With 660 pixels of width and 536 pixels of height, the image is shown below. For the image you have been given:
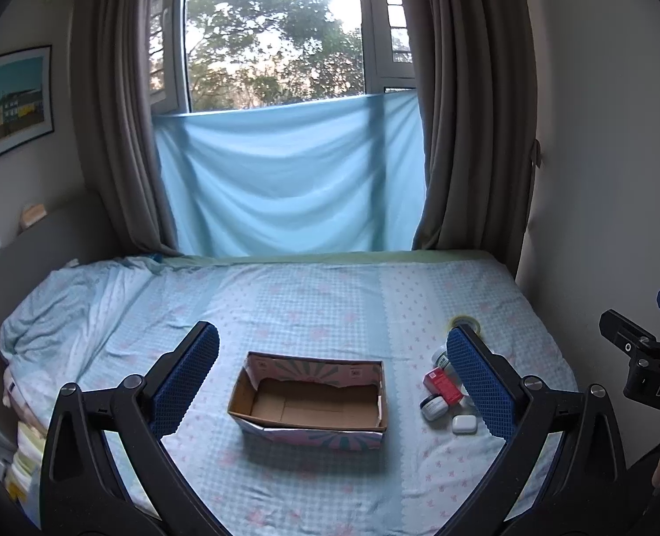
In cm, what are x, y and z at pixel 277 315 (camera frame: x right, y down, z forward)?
(-16.0, 14.8, 81.9)

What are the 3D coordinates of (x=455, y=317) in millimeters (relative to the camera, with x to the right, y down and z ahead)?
(351, 143, 699)

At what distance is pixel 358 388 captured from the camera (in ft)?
1.944

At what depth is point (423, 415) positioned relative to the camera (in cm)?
51.5

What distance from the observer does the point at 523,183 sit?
2.627ft

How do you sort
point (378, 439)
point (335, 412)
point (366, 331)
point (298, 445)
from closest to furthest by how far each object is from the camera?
point (378, 439), point (298, 445), point (335, 412), point (366, 331)

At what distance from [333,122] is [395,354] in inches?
34.93

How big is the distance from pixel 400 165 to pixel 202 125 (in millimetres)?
906

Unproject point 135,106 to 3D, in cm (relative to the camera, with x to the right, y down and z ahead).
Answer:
(-84.2, -66.4, 78.0)

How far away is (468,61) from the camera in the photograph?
0.617m

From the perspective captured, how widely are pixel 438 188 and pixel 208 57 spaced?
3.769 feet

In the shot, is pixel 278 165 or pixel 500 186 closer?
pixel 500 186

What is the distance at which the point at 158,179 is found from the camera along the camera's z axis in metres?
1.043

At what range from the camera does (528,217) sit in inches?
34.74

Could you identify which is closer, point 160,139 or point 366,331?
point 366,331

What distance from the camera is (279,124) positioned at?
1.004 meters

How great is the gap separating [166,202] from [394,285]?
111.6cm

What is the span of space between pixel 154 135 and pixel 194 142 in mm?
209

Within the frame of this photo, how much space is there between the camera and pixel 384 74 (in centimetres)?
86.5

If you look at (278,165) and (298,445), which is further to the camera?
(278,165)

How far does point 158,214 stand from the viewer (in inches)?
44.07

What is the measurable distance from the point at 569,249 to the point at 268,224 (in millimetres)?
1263

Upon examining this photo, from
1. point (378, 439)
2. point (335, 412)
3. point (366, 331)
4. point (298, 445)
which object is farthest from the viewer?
point (366, 331)
